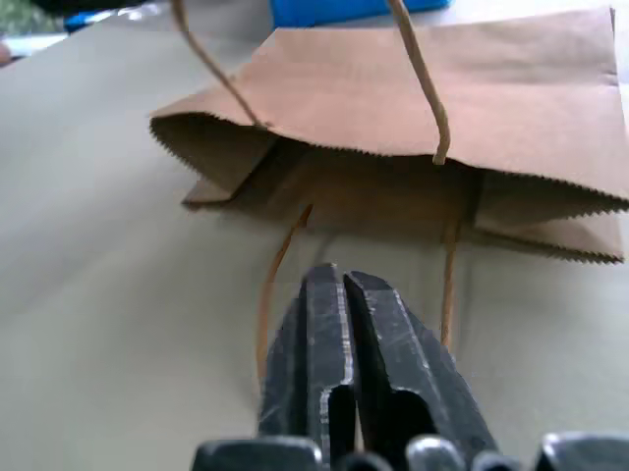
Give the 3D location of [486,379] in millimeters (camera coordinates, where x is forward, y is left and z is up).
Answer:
(133, -61, -50)

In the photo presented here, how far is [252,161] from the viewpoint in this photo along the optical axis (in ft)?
0.744

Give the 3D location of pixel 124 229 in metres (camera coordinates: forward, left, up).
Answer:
(0.232, 0.111, 0.004)

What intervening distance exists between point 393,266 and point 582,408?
8.2 cm

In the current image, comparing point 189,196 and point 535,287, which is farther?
point 189,196

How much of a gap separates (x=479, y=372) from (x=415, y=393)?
92mm

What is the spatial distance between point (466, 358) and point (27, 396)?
18.7cm

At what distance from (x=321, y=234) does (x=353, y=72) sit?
0.354 feet

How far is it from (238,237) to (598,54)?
8.69 inches

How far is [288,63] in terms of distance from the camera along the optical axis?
0.846ft

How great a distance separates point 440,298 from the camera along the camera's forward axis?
0.157 meters

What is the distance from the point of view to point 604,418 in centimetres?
12.0

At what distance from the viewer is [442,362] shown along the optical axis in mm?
63

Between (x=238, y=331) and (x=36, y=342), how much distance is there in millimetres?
107

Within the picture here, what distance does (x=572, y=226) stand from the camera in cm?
16.2

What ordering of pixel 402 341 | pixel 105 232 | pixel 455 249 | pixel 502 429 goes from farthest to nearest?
pixel 105 232 → pixel 455 249 → pixel 502 429 → pixel 402 341

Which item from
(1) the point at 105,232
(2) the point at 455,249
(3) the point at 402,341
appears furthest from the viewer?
(1) the point at 105,232

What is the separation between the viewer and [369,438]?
0.211 feet

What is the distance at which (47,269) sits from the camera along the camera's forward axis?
0.733ft

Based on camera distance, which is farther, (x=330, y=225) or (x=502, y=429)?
(x=330, y=225)

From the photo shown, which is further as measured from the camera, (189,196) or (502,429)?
(189,196)

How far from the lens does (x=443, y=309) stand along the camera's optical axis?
15.4cm

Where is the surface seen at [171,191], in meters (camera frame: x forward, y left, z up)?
(0.245, 0.087, 0.028)
